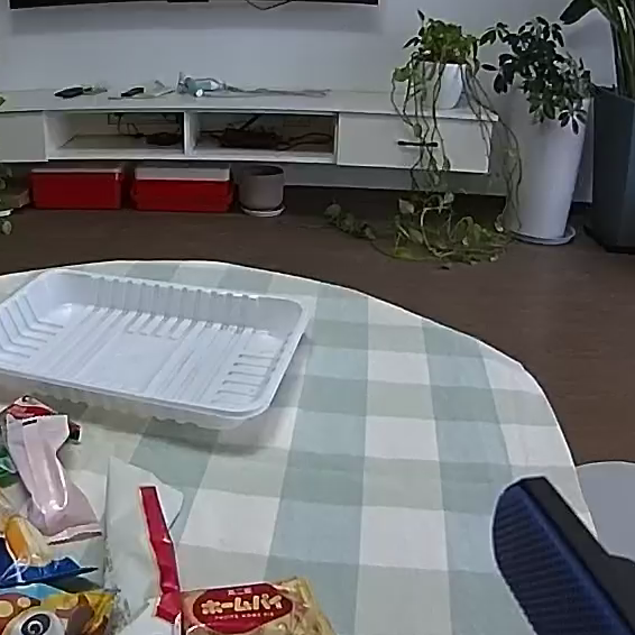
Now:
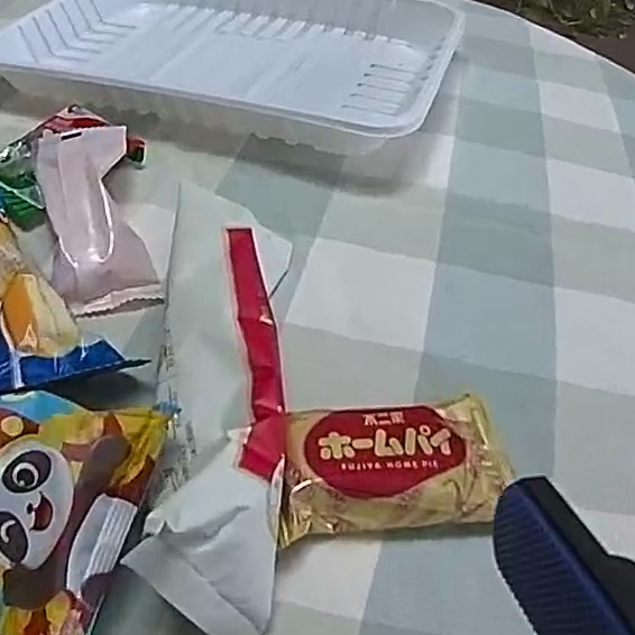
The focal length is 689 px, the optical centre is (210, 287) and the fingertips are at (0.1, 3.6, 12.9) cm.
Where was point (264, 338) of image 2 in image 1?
[166, 551]
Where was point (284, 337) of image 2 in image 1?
[179, 550]
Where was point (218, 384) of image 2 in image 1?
[140, 578]
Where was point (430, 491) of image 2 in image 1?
[269, 629]
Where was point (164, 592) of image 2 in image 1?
out of view
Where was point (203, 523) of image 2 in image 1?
out of view
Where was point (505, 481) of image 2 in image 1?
[320, 623]
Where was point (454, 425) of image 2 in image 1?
[285, 593]
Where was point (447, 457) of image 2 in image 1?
[279, 609]
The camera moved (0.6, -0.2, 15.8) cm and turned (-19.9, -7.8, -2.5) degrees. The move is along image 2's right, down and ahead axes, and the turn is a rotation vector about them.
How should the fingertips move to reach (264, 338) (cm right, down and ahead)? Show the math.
Same point in image 1: (166, 551)
Lens distortion: too large to triangulate
Estimated depth ≈ 21.6 cm
Right of the camera = (x - centre x) · depth / focal length = (264 - 210) · 21.6 / 689 = 1.7 cm
Down from the camera = (y - centre y) · depth / focal length = (338 - 287) · 21.6 / 689 = 1.6 cm
From the fingertips = (right, down, depth) - fingertips = (1.7, 1.6, 21.6) - (0.1, 3.6, 12.9) = (1.6, -2.0, 8.7) cm
Between the fingers? no
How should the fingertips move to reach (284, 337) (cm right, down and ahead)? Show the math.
Same point in image 1: (179, 550)
Lens distortion: too large to triangulate
Estimated depth ≈ 25.6 cm
Right of the camera = (x - centre x) · depth / focal length = (284 - 210) · 25.6 / 689 = 2.7 cm
Down from the camera = (y - centre y) · depth / focal length = (337 - 287) · 25.6 / 689 = 1.9 cm
From the fingertips = (right, down, depth) - fingertips = (2.7, 1.9, 25.6) - (0.1, 3.6, 12.9) = (2.6, -1.7, 12.7) cm
Between the fingers? no
